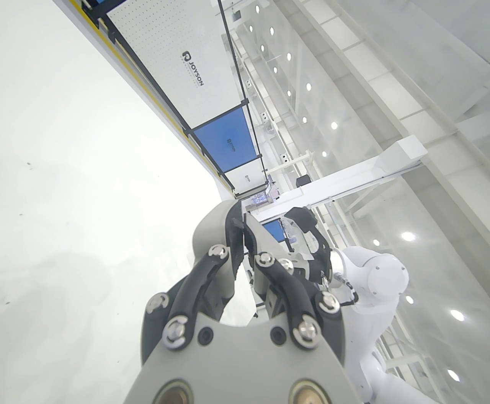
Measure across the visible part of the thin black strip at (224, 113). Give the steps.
Real size ≈ 70.1 cm
Endpoints: (194, 131), (248, 100)
Size in the image = √((248 − 194)² + (131 − 100)²) = 62 px
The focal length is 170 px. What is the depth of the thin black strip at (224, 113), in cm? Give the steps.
Distance = focal length × real size / size in the image = 170 × 70.1 / 62 = 192.2 cm
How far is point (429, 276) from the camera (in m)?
2.958
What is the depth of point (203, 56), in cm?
145.2
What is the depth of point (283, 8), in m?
3.949
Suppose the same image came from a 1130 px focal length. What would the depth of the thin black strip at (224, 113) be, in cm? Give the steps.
Distance = focal length × real size / size in the image = 1130 × 70.1 / 62 = 1277.6 cm
